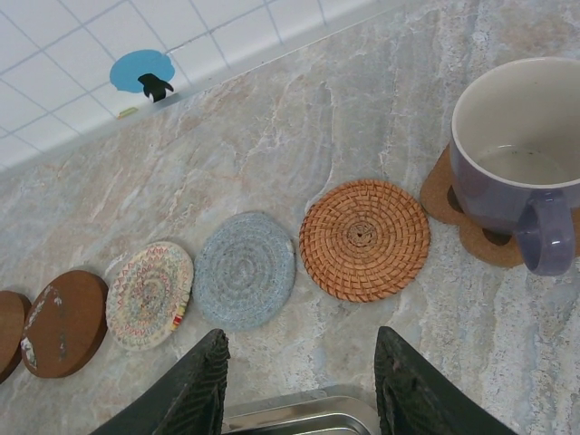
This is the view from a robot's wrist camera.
State whether the brown cork disc at pixel (63,321) appears left or right of the gripper.
left
Robot, is the purple mug at pixel (521,154) under 0.4 m from your finger tips?
yep
how far left-right is the cut-out cork coaster at pixel (439,194) relative to the hand
(in m)
right: 0.113
